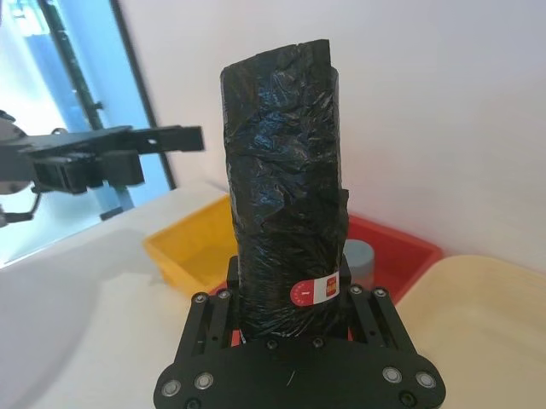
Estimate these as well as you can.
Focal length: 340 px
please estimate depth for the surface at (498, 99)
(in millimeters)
303 millimeters.
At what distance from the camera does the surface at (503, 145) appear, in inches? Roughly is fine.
12 inches.
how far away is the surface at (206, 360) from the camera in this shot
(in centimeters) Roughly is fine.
11 centimeters.
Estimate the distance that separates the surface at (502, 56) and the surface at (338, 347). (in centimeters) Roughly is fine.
30 centimeters.
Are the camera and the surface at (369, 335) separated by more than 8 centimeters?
Yes.
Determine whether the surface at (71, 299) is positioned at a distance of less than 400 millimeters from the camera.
No.
